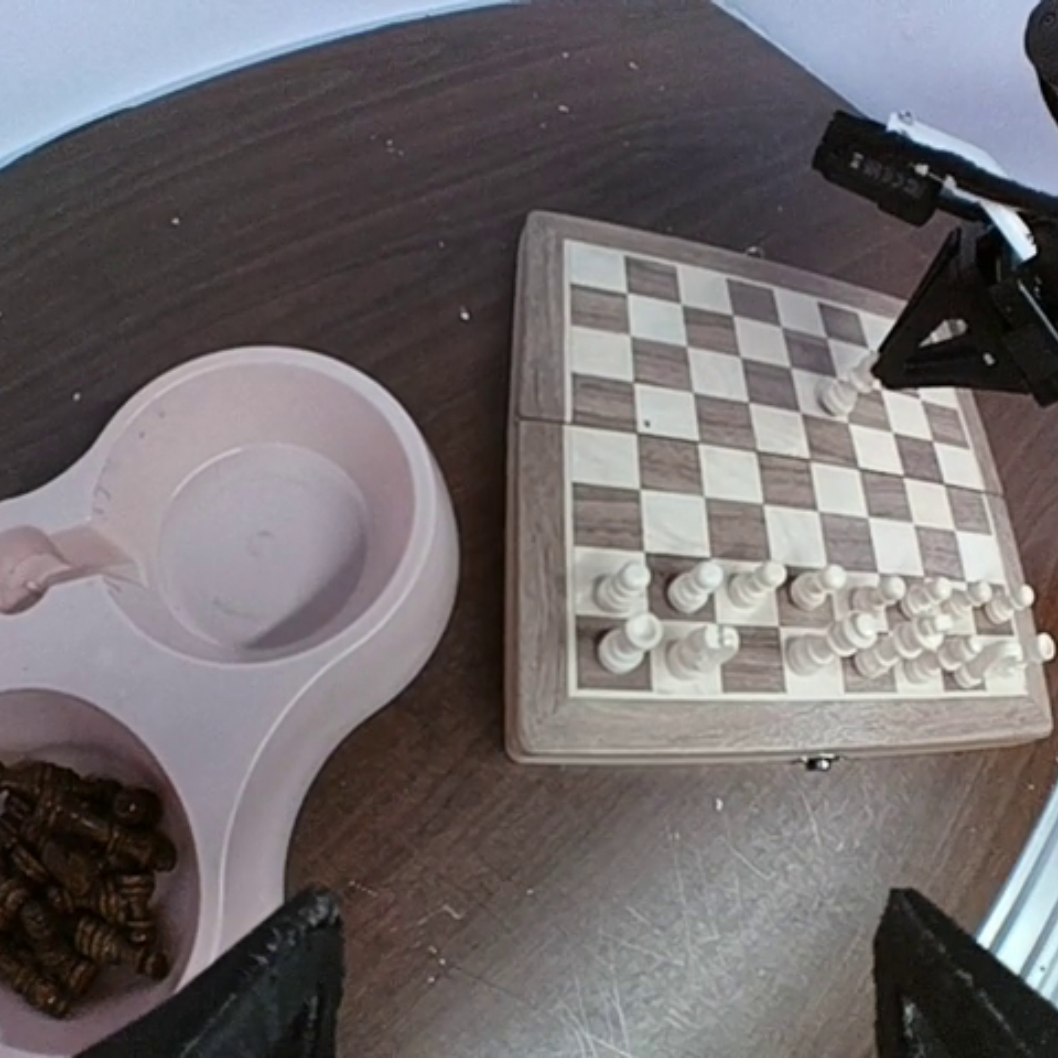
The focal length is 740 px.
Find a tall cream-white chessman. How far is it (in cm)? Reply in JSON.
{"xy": [635, 638], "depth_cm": 28.8}
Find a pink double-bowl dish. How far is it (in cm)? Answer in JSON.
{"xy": [298, 611], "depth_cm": 27.4}
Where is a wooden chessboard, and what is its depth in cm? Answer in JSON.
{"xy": [675, 441], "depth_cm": 33.9}
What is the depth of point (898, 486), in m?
0.373
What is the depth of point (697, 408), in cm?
35.2
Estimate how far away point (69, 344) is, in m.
0.293
